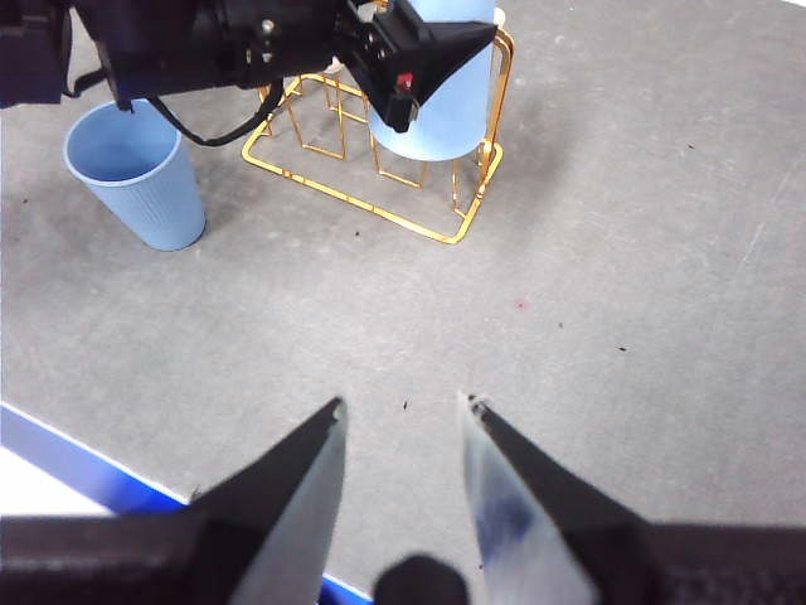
Is the fingertip distance to the rack at (379, 189) shorter than 950 mm? (Y/N) Y
